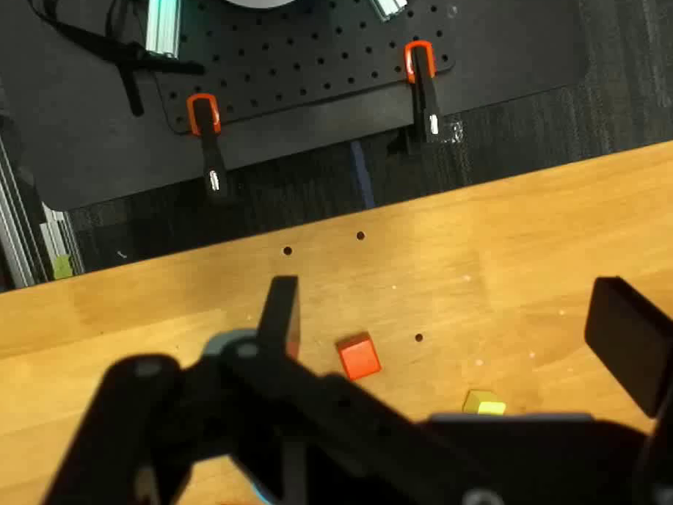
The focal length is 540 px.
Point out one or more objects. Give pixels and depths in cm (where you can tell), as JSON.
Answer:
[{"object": "cup", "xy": [261, 493]}, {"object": "yellow block", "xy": [486, 404], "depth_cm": 59.5}]

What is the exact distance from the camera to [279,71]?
55.8cm

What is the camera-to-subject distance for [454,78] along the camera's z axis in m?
0.579

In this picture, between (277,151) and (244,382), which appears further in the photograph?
(277,151)

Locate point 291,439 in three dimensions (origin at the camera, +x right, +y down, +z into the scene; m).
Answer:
(-0.008, 0.032, 0.094)

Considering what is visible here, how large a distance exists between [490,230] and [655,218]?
19.3 cm

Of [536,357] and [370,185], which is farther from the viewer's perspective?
[370,185]

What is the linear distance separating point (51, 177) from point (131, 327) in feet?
0.576

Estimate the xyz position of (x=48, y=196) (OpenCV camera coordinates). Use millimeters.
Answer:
(-300, -59, 572)

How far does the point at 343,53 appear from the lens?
0.563 meters

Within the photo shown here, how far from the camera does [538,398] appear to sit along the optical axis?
59.8 cm

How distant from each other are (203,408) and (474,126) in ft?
4.510

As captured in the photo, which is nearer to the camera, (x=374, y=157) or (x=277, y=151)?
(x=277, y=151)

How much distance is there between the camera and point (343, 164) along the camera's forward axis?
136.9 cm

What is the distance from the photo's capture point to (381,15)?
561mm

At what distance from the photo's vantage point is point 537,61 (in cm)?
58.3

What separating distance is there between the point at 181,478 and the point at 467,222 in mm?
515

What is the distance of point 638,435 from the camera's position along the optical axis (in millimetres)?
89
